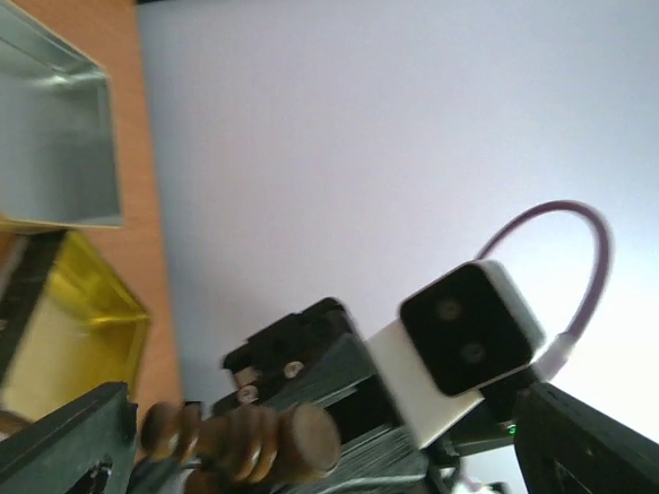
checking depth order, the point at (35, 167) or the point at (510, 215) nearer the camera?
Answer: point at (35, 167)
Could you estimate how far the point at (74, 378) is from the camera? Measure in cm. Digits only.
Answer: 45.2
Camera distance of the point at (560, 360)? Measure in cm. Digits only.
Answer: 17.2
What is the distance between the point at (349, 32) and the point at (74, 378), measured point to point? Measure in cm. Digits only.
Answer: 65.4
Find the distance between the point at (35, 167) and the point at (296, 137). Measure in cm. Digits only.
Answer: 41.4
